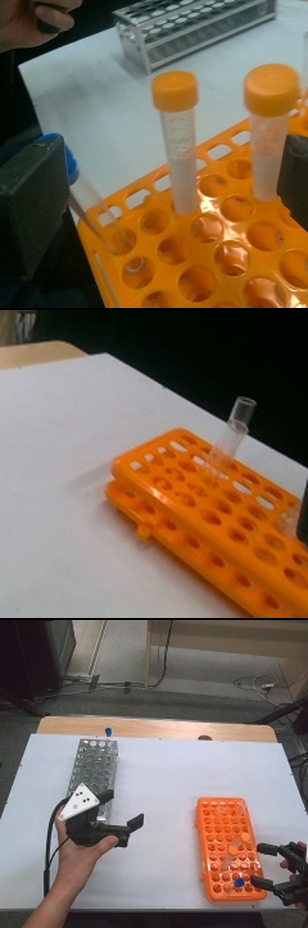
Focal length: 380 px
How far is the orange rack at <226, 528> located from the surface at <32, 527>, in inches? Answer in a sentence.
Measured in 3D, the distance from the orange rack at <226, 528> to the surface at <32, 527> is 5.8 inches.
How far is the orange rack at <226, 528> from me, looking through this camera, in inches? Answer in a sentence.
In camera coordinates, the orange rack at <226, 528> has a depth of 11.8 inches.
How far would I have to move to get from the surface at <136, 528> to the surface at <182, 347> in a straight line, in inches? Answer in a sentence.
Measured in 3D, the distance from the surface at <136, 528> to the surface at <182, 347> is 41.3 inches.
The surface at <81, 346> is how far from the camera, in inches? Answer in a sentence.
Along the camera's viewing axis, the surface at <81, 346> is 60.0 inches out.
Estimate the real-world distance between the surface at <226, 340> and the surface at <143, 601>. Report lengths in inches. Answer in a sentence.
Between the surface at <226, 340> and the surface at <143, 601>, the distance is 41.3 inches.
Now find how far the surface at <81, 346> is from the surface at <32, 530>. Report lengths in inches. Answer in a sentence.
The actual distance between the surface at <32, 530> and the surface at <81, 346> is close to 53.6 inches.
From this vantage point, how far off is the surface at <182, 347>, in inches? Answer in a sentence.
Relative to the camera, the surface at <182, 347> sits at a depth of 50.5 inches.
